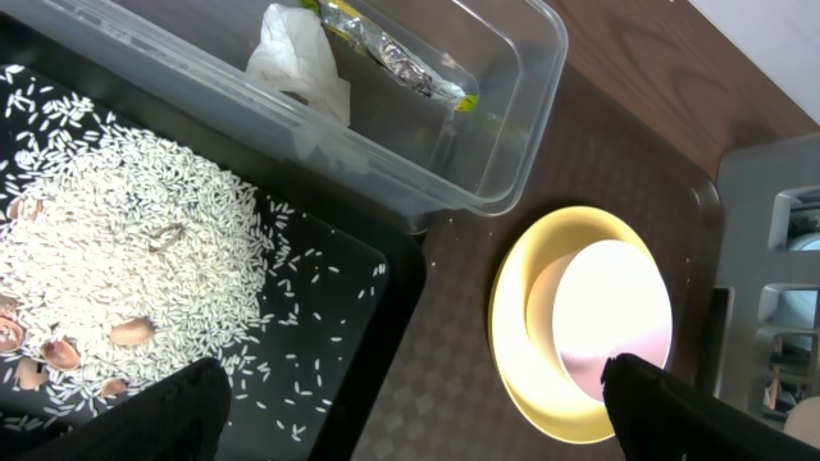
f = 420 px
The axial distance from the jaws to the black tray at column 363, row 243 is 18.1 centimeters.
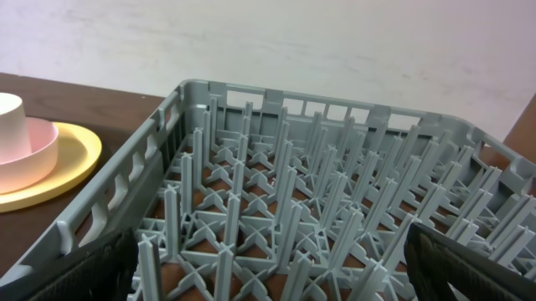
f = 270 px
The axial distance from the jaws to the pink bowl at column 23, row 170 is 18.4 centimeters.
